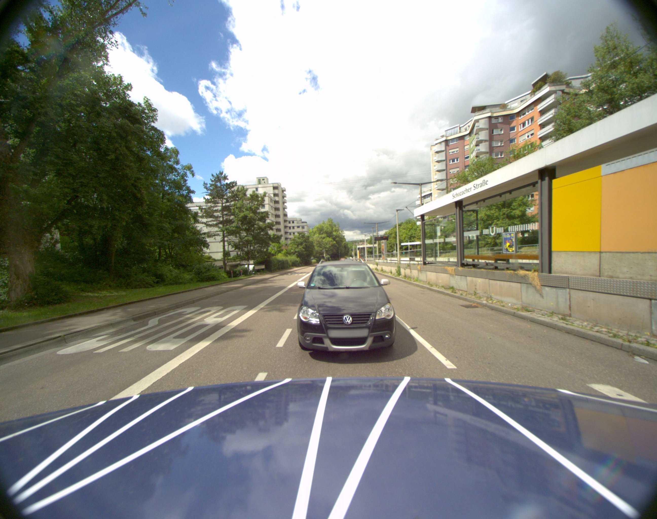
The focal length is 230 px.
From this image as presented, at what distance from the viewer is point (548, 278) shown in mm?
5237

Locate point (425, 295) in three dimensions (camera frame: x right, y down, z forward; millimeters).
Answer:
(4067, 1391, 9750)

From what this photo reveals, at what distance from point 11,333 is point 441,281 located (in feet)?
43.7

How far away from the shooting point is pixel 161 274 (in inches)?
660

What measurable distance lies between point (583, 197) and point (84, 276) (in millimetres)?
20779

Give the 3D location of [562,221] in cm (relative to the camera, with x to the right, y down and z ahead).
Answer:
(486, -84, 483)

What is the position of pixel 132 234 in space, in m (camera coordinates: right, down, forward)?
(-14.00, -1.96, 16.37)

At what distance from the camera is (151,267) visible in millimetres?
17788

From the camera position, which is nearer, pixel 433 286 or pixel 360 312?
pixel 360 312

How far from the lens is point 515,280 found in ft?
19.8

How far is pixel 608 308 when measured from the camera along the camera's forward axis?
405cm

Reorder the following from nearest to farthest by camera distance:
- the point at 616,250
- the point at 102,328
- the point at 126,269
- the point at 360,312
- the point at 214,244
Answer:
the point at 360,312, the point at 616,250, the point at 102,328, the point at 126,269, the point at 214,244

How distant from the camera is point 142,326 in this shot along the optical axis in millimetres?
6372

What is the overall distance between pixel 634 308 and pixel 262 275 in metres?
23.4

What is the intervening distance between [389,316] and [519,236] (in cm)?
501

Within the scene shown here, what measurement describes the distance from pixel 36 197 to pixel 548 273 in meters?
14.2

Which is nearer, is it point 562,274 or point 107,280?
point 562,274

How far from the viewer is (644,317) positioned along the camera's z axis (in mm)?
3602

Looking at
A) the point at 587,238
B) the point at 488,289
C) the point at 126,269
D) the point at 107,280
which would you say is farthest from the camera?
the point at 126,269

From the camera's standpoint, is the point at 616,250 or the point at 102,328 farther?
the point at 102,328

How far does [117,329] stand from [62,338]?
93 cm

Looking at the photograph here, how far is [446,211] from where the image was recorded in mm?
10696

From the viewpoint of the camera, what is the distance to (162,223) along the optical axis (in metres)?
17.6
